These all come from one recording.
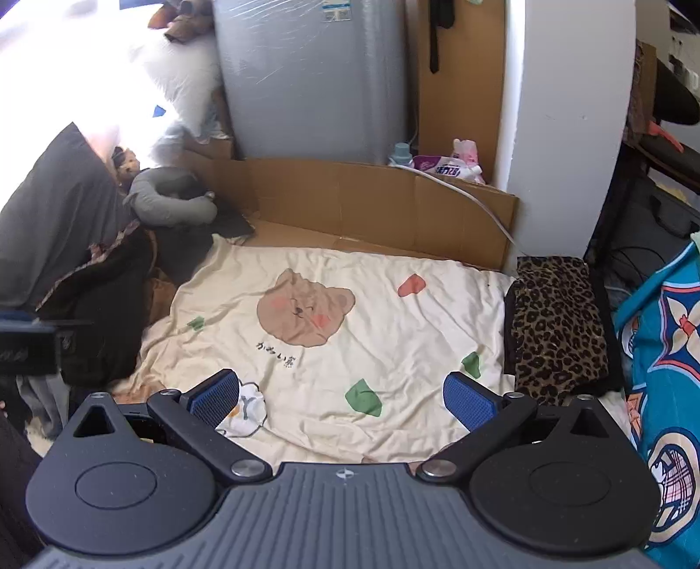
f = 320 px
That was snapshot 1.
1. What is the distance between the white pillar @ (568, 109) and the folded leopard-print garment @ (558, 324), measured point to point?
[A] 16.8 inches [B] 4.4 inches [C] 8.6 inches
A
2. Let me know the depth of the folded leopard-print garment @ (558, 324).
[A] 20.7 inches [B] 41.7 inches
A
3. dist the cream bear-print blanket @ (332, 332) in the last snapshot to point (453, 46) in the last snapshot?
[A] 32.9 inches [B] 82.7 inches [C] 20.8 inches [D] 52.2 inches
A
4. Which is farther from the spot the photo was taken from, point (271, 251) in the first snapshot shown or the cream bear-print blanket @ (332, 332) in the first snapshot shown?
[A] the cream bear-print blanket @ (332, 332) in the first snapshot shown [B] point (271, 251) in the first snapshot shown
B
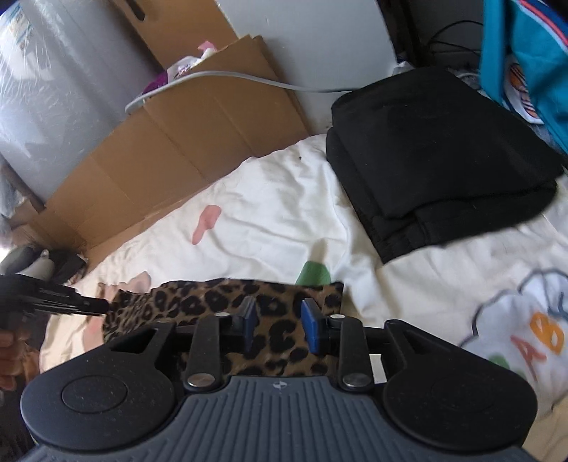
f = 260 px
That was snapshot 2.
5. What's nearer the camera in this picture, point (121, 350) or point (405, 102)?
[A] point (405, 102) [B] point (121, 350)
B
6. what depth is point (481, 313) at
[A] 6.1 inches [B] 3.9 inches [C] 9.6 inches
A
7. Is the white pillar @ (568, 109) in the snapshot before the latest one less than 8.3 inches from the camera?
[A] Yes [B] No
B
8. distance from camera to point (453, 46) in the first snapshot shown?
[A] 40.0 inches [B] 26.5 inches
B
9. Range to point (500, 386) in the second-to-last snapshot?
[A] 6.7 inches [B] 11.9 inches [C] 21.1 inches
C
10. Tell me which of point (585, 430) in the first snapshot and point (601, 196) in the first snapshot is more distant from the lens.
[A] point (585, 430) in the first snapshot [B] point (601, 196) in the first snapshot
B
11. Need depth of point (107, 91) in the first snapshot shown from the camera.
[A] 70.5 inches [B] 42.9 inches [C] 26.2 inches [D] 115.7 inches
C
